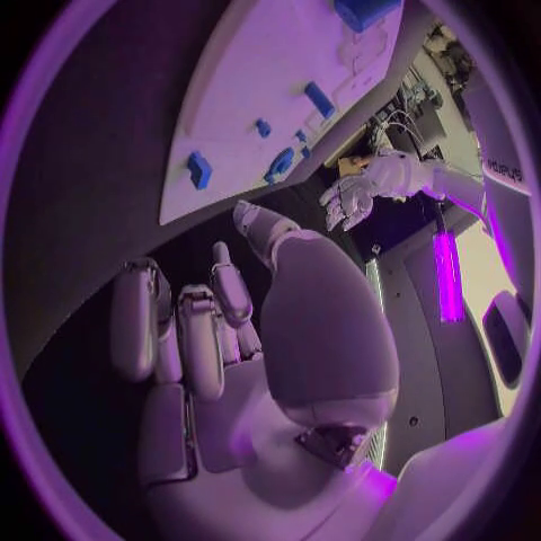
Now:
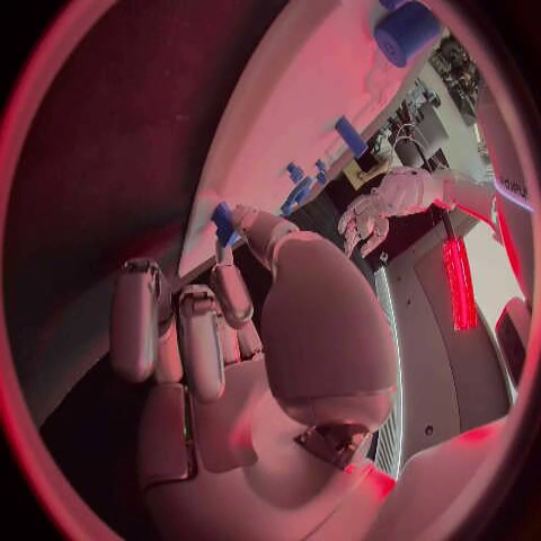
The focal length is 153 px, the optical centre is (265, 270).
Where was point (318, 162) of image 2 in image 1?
[298, 133]
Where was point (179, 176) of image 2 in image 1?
[159, 122]
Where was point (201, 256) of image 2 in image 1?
[180, 208]
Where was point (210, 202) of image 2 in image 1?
[185, 148]
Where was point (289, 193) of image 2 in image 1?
[270, 162]
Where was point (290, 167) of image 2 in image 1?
[259, 121]
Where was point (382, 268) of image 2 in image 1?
[374, 260]
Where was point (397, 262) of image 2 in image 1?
[389, 255]
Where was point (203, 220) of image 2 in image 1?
[180, 166]
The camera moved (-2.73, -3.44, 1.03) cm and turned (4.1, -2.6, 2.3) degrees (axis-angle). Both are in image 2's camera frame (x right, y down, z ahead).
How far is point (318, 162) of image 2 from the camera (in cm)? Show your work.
In image 1: (298, 133)
Lens distortion: too large to triangulate
Estimated depth ≈ 23.0 cm
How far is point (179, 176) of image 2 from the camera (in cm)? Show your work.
In image 1: (159, 122)
Lens distortion: too large to triangulate
Estimated depth ≈ 7.6 cm
